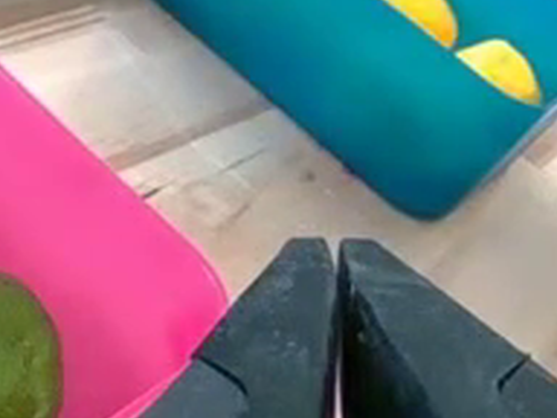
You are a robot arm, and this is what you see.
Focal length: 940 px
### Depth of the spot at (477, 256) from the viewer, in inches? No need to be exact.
14

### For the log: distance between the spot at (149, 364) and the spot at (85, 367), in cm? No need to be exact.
2

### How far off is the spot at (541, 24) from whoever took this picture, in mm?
421

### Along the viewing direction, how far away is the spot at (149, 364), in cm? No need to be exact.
21

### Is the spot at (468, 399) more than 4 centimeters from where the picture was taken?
Yes.

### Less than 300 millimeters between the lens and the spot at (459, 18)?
No.

